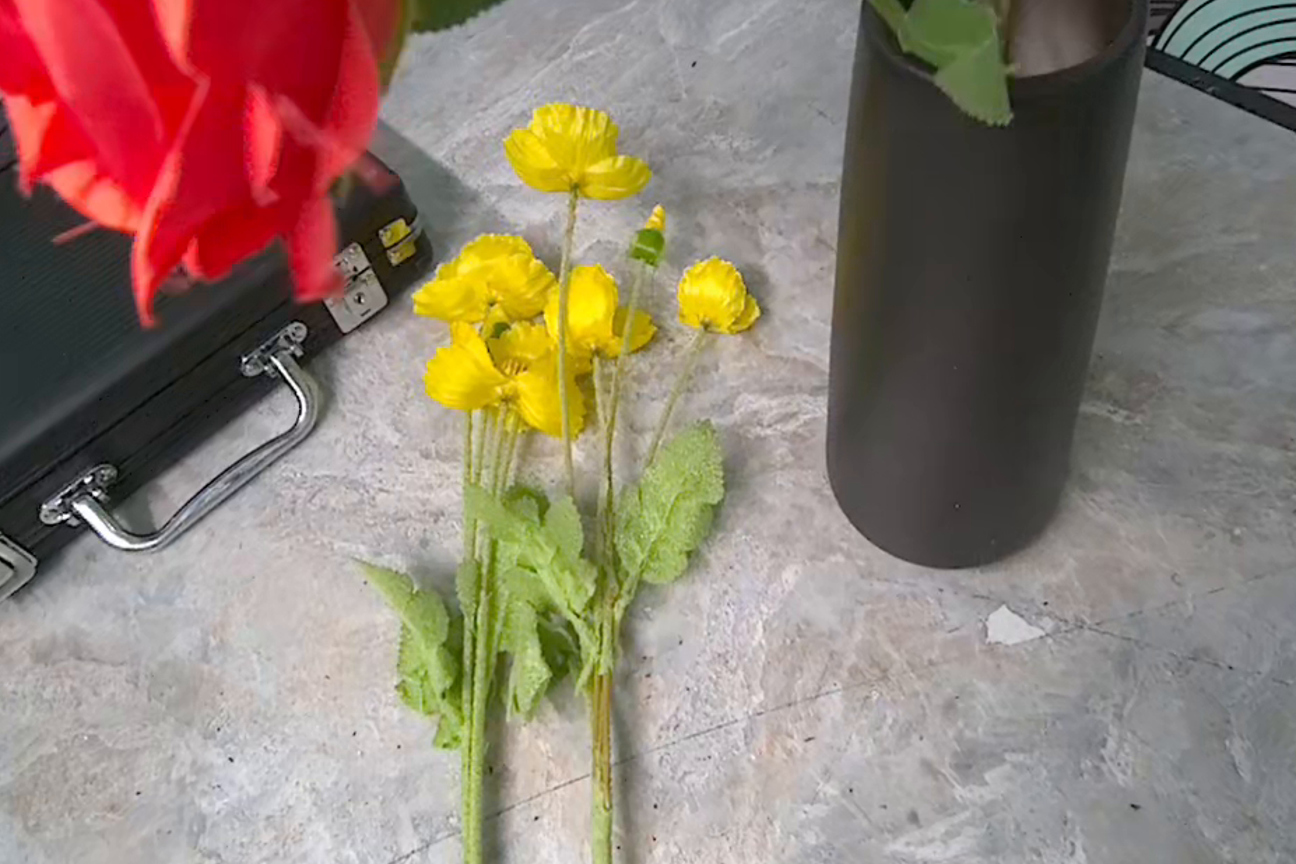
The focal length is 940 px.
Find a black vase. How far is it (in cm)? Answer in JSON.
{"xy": [979, 213], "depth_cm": 25.7}
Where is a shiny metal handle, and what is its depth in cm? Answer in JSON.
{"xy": [74, 505], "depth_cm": 42.6}
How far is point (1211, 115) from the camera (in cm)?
51.6
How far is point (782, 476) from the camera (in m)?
0.427
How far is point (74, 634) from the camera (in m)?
0.424
